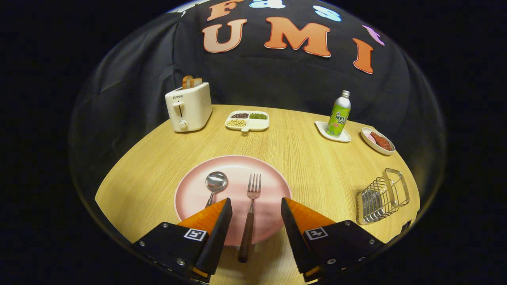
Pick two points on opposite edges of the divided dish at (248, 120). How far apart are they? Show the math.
Real span ≈ 16.6 cm
Opposite edges: (225, 121), (269, 121)
Span in the image = 269 − 225 = 44 px
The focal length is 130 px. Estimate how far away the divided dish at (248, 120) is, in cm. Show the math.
Distance = focal length × real span ÷ span in the image = 130 × 16.6 ÷ 44 = 49.0 cm
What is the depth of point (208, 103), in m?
0.479
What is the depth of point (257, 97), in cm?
73.6
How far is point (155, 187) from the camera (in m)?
0.214
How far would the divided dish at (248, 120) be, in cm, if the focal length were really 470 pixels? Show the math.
Distance = focal length × real span ÷ span in the image = 470 × 16.6 ÷ 44 = 177.3 cm
